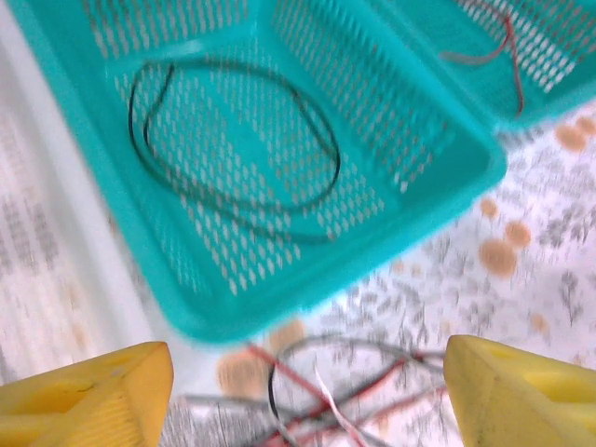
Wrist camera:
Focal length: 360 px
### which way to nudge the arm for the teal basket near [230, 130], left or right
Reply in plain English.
The teal basket near [230, 130]? left.

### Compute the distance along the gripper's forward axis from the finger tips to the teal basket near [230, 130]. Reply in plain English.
Looks like 29.5 cm.

